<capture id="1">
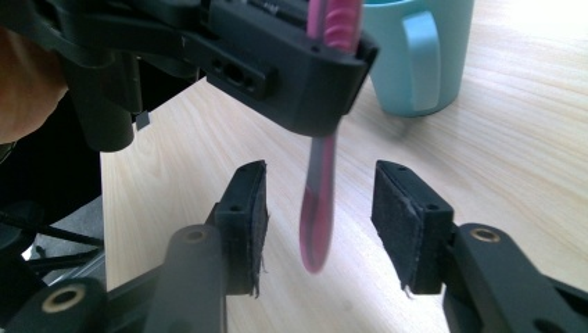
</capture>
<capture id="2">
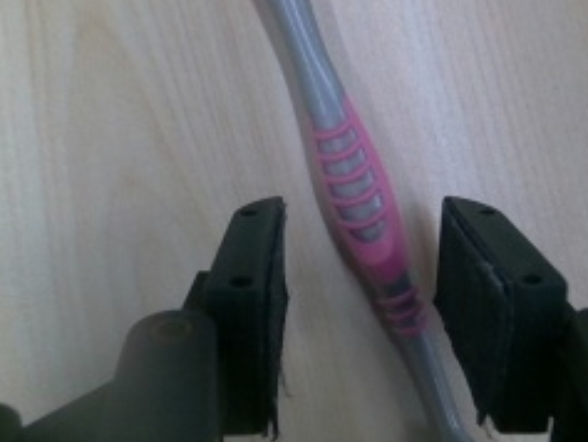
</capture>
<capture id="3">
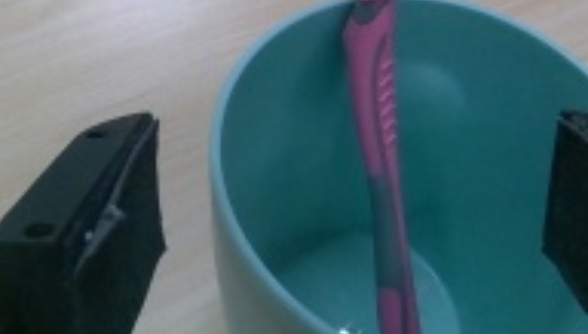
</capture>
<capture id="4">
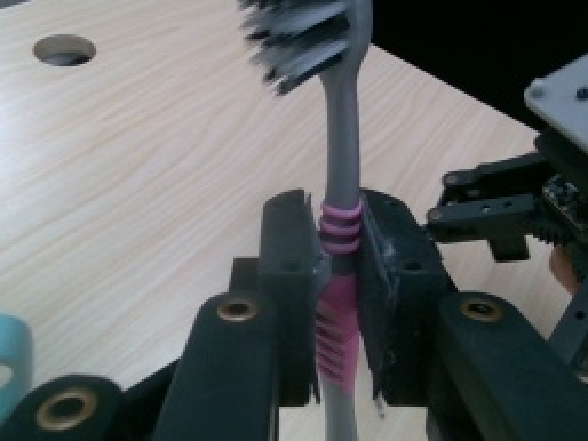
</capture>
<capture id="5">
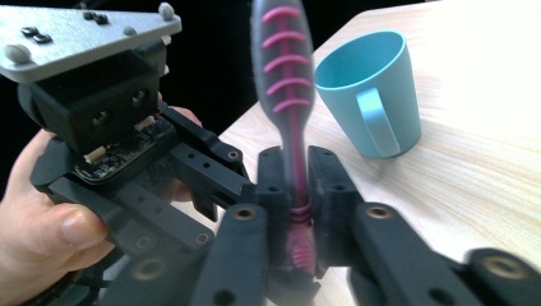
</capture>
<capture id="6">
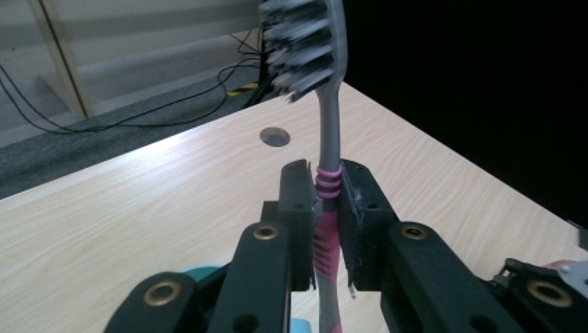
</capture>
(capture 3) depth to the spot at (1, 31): 26 cm
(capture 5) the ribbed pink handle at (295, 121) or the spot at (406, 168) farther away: the spot at (406, 168)
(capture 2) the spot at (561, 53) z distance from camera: 12 cm
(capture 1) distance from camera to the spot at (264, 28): 7 cm
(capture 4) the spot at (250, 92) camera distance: 43 cm
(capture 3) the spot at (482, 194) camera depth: 18 cm
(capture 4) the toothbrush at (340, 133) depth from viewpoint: 9 cm
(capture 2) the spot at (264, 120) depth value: 12 cm
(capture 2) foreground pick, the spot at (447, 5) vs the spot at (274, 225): the spot at (274, 225)
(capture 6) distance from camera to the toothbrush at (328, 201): 10 cm
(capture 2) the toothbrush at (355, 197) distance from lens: 11 cm
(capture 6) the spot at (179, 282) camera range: 6 cm
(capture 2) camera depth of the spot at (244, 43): 12 cm
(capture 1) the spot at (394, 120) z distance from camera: 26 cm
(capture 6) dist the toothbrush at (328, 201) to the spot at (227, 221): 28 cm
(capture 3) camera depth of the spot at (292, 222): 20 cm
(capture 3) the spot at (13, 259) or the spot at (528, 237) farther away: the spot at (528, 237)
